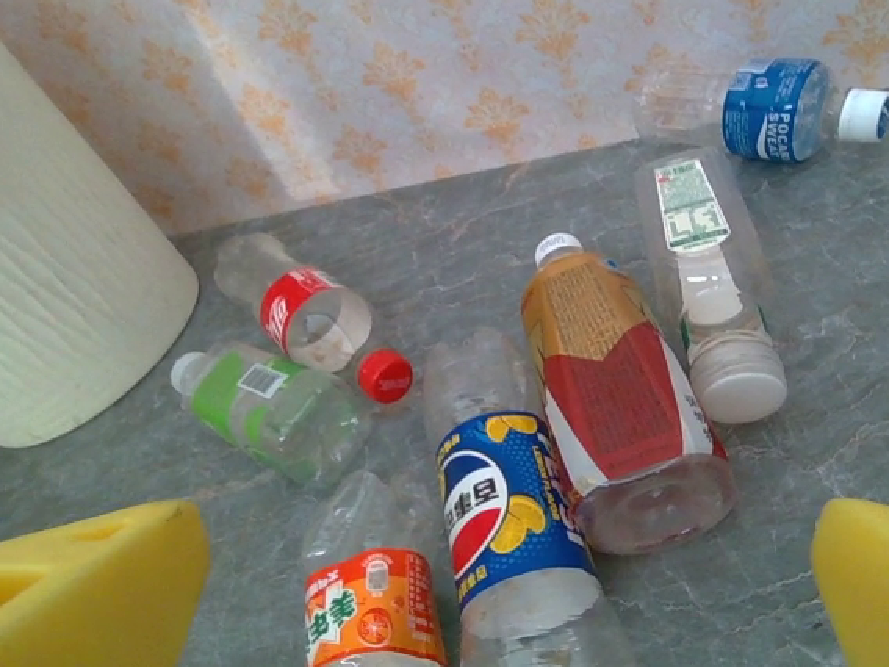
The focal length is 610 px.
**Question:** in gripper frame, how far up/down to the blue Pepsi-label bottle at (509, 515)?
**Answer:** down 0.11 metres

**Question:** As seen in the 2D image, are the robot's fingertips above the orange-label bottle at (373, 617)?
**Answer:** yes

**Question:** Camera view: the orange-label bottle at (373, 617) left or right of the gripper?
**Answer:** left

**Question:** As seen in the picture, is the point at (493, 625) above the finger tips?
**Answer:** no

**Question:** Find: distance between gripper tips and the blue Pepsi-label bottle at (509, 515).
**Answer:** about 0.16 metres

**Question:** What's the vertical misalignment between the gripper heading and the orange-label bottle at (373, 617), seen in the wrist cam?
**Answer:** down 0.14 metres

